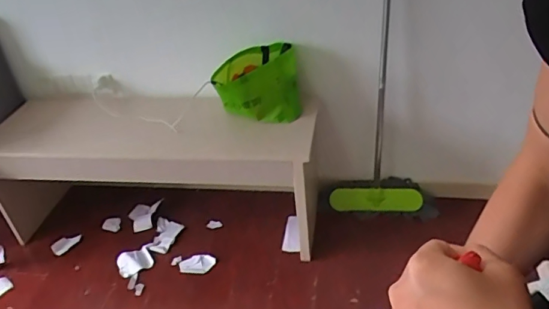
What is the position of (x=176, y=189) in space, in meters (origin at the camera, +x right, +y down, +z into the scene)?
(-0.454, 0.163, 2.175)

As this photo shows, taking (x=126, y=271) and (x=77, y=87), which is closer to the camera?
(x=126, y=271)

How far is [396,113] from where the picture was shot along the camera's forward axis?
1.753m

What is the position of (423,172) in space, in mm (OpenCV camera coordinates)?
(610, 75, 1919)

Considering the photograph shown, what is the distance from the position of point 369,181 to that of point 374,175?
4.5 centimetres

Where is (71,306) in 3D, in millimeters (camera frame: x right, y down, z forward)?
(-743, 558, 1715)

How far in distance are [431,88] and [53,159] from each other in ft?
4.619

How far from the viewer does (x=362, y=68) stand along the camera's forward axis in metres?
1.665

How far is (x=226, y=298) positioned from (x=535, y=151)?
145.2 centimetres

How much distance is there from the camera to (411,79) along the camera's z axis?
1695 millimetres

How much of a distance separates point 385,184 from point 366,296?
51.0cm

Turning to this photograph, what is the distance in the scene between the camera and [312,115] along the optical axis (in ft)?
5.364

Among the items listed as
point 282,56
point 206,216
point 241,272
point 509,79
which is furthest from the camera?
point 206,216

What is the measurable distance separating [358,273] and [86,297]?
1.012m

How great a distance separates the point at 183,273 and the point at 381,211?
834 mm

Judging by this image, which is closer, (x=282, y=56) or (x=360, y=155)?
(x=282, y=56)

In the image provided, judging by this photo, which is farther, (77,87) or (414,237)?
(77,87)

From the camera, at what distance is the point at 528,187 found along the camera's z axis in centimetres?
43.8

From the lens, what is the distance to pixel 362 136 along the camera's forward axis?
1.755 meters

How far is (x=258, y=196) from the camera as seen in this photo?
2062mm

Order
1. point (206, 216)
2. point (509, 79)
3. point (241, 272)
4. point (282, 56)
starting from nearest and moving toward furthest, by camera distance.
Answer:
point (509, 79) < point (282, 56) < point (241, 272) < point (206, 216)

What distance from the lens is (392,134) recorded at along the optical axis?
70.81 inches

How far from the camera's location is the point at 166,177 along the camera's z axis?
1.629 meters
